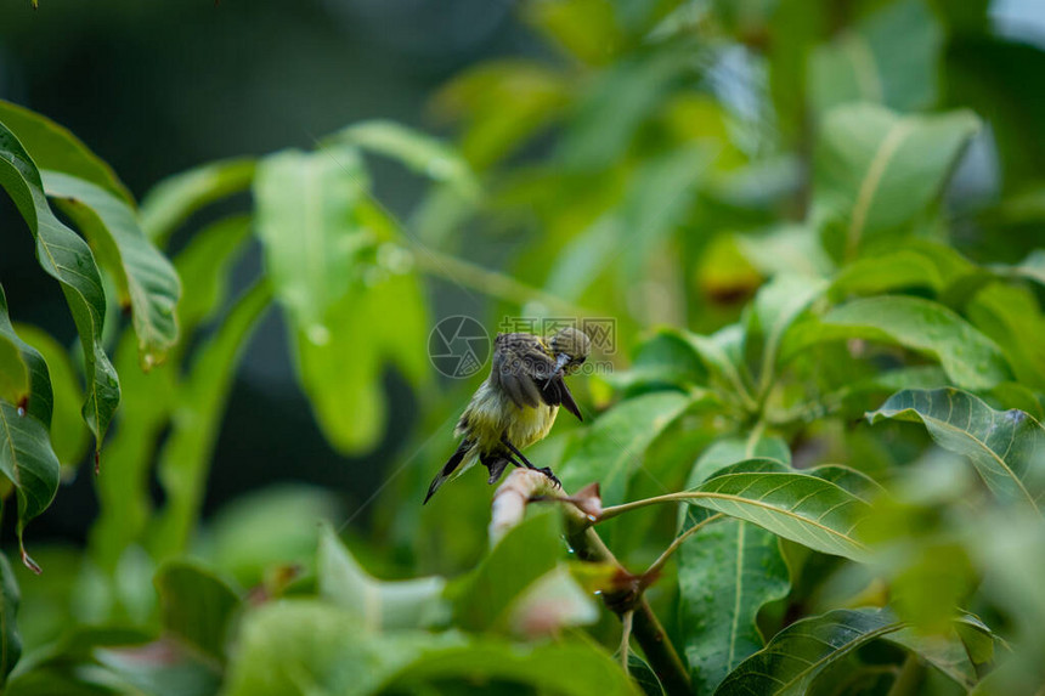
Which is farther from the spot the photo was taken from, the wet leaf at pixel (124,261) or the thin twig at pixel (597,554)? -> the wet leaf
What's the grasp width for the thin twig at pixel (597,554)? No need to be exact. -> Close to 13 millimeters.
